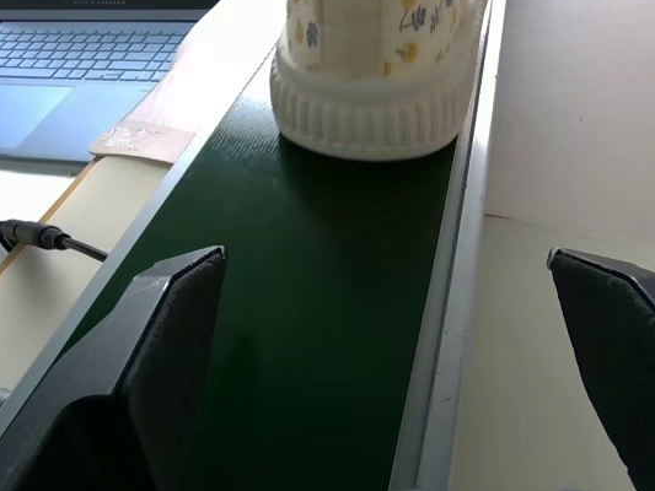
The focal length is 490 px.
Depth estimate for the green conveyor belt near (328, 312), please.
Close to 119 mm.

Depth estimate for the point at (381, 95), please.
Close to 142 mm.

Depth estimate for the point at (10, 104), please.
Close to 421 mm.

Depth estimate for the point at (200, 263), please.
Close to 94 mm.

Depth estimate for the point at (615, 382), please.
Close to 77 mm.

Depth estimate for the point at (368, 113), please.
Close to 144 mm.

